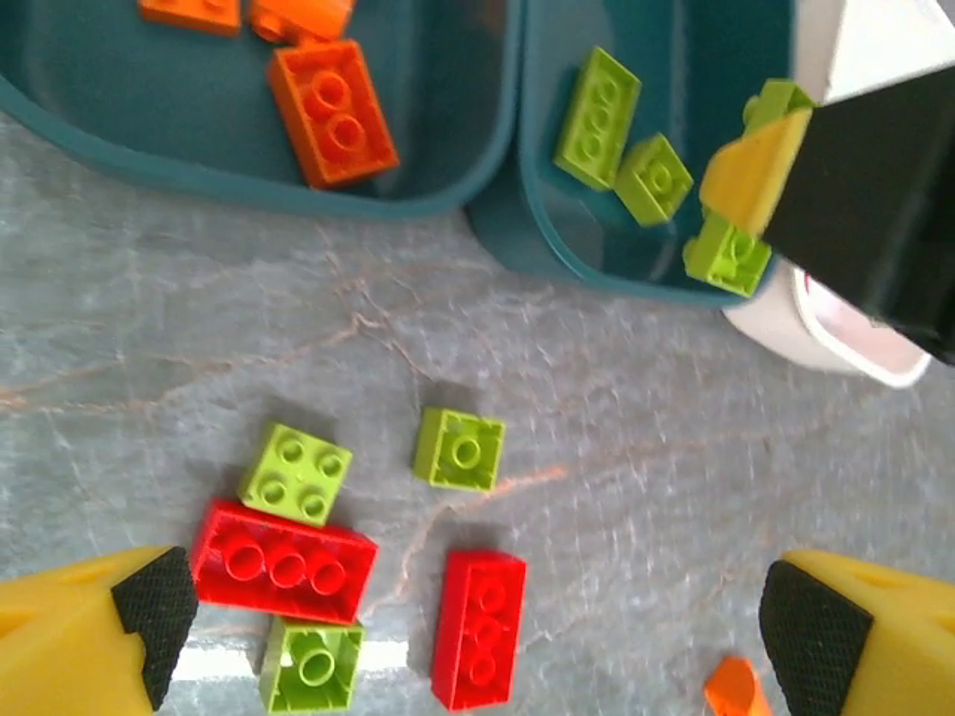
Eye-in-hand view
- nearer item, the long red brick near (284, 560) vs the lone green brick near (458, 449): the long red brick
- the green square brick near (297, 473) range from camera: 0.219 m
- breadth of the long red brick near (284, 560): 0.034 m
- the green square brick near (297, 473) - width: 0.032 m
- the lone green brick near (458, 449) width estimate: 0.037 m
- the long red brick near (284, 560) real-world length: 0.066 m
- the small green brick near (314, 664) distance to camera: 0.224 m
